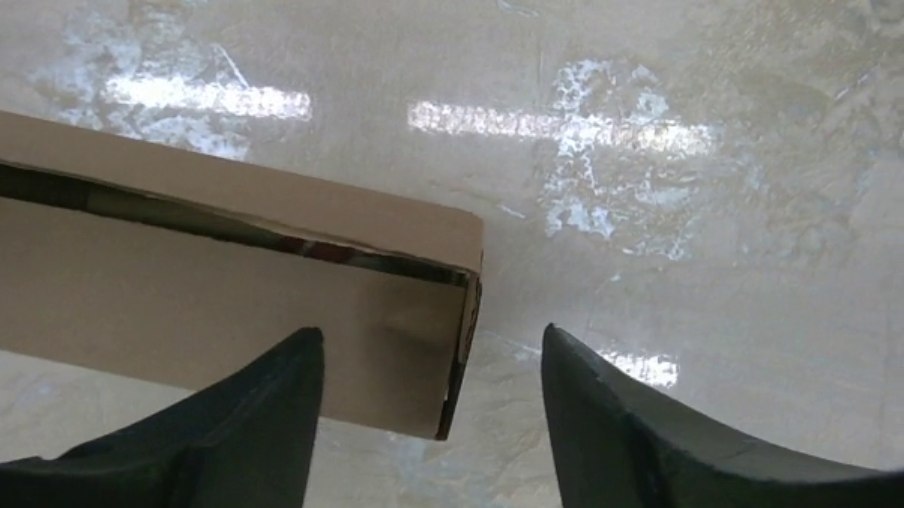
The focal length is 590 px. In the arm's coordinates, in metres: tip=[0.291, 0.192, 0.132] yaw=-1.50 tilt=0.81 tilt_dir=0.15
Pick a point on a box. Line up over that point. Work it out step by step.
Box: pixel (134, 259)
Where the gripper would land: (435, 328)
Offset right in the image ~ -0.087 m
Offset up in the image ~ 0.019 m
Image right, in the arm's axes = (cos(yaw), sin(yaw)) = (cos(-1.50), sin(-1.50)) = (0.071, -0.997)
Image up, in the arm's axes = (-sin(yaw), cos(yaw)) = (0.997, 0.071)
Move = offset right * image right + offset up * image up = -0.087 * (0.071, -0.997) + 0.019 * (0.997, 0.071) = (0.013, 0.088) m
New position = tip + move = (0.291, 0.192) + (0.013, 0.088) = (0.304, 0.280) m
Distance to move = sqrt(0.013**2 + 0.088**2) = 0.089 m
Lined up before moving (within 0.02 m)? 0.089 >= 0.02, so no
